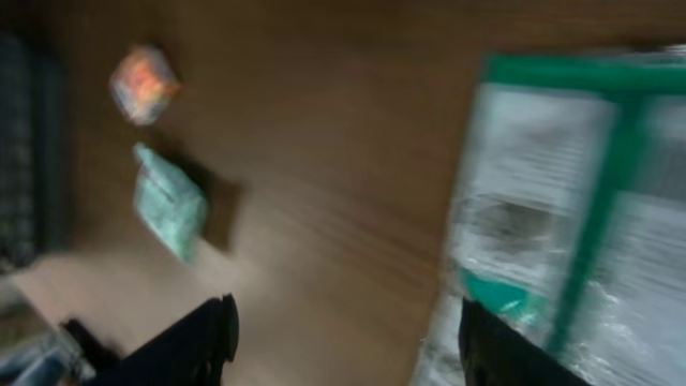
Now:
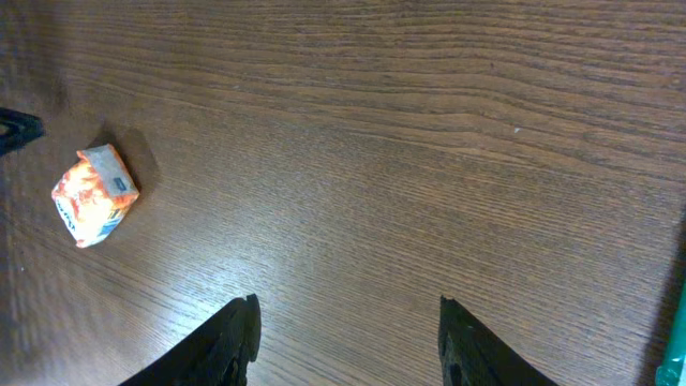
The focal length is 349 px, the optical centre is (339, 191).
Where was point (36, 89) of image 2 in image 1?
[108, 17]
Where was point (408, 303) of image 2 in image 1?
[346, 138]
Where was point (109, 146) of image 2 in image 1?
[161, 52]
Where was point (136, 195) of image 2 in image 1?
[179, 87]
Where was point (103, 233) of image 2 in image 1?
[154, 115]
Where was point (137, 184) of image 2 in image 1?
[179, 81]
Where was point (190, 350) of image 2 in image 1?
on the gripper
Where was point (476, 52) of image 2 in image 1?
out of view
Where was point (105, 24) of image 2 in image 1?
out of view
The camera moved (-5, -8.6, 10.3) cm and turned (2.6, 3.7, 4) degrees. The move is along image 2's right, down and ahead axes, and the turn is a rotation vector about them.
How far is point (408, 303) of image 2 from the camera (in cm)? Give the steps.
In image 1: (346, 138)
Lens distortion: small
Without the rotation = (346, 138) rotated by (-2.6, -3.7, -4) degrees = (320, 154)
Disparity in y = 154 − 303 = -149 px
Pixels from centre = 154 − 191 = -37 px
Depth = (focal length × move down − pixels from centre × move ahead) / disparity = (349 × (-8.6) − (-37) × 10.3) / (-149) = (-3001.4 − (-381.1)) / (-149) = -2620.3 / (-149) = 17.6 cm
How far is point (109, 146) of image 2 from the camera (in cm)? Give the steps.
In image 1: (161, 52)
Lens distortion: small
Without the rotation = (161, 52) rotated by (-2.6, -3.7, -4) degrees = (126, 79)
Disparity in y = 79 − 146 = -67 px
Pixels from centre = 79 − 191 = -112 px
Depth = (focal length × move down − pixels from centre × move ahead) / disparity = (349 × (-8.6) − (-112) × 10.3) / (-67) = (-3001.4 − (-1153.6)) / (-67) = -1847.8 / (-67) = 27.6 cm
